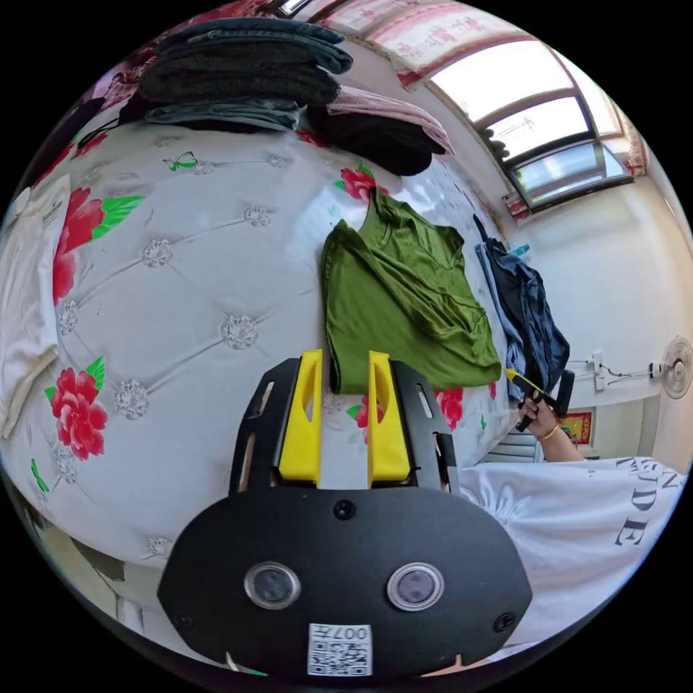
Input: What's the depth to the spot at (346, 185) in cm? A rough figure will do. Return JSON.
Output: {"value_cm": 30}
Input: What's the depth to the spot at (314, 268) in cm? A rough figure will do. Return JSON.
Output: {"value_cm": 23}
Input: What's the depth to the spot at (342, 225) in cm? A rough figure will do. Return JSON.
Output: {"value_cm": 24}
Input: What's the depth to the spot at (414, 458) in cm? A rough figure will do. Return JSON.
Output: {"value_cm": 7}
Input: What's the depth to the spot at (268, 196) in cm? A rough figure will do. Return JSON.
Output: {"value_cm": 20}
